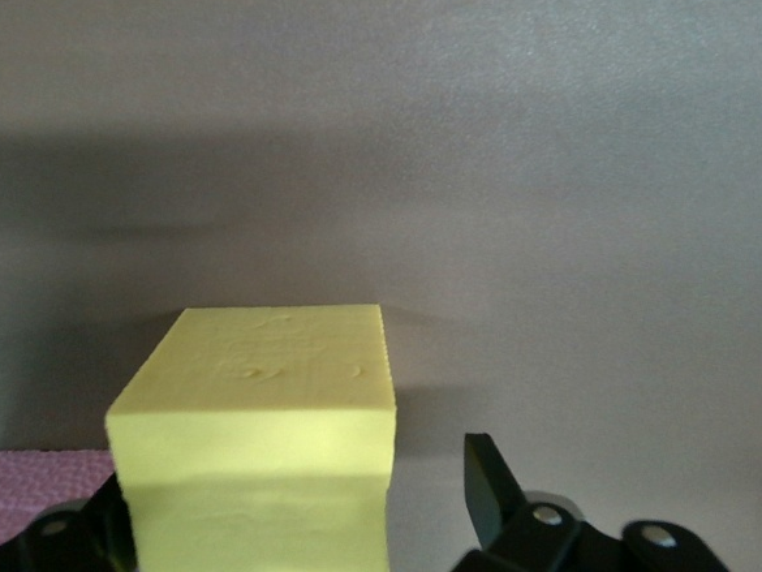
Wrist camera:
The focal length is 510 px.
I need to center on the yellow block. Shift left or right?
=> left
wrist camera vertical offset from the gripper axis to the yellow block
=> up 1.2 inches
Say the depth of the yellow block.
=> 4.1 inches
